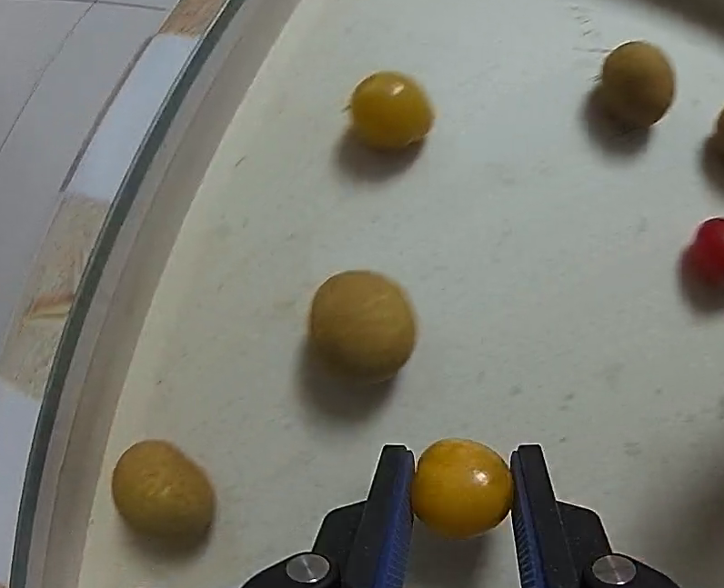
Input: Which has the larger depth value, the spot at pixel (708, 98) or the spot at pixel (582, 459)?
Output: spot at pixel (708, 98)
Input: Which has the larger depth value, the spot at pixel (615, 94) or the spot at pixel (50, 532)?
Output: spot at pixel (615, 94)
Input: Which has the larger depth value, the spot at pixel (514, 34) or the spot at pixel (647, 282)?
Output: spot at pixel (514, 34)
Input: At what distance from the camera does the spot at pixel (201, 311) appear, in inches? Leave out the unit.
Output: 6.2
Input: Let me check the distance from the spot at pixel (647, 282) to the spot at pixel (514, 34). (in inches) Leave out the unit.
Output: 3.7
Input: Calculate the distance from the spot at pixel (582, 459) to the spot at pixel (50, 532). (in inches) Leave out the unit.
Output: 5.8
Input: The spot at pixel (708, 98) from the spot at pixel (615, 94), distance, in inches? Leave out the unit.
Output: 1.9
